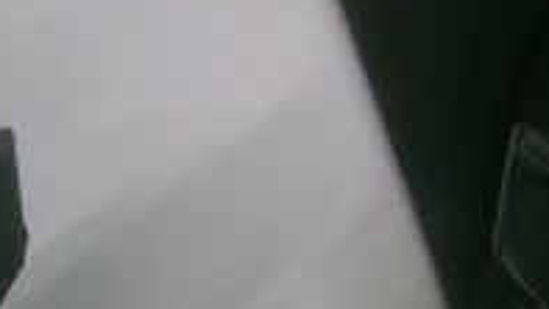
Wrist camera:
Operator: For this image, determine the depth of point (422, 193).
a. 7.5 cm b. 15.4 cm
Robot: b. 15.4 cm
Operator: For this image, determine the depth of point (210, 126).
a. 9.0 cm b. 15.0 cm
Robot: b. 15.0 cm
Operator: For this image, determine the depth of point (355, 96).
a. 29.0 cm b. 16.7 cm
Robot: b. 16.7 cm
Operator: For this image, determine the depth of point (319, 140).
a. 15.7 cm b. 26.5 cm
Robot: a. 15.7 cm
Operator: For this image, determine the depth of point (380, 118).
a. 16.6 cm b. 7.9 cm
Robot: a. 16.6 cm
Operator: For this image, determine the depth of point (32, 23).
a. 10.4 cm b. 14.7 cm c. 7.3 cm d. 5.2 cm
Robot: b. 14.7 cm
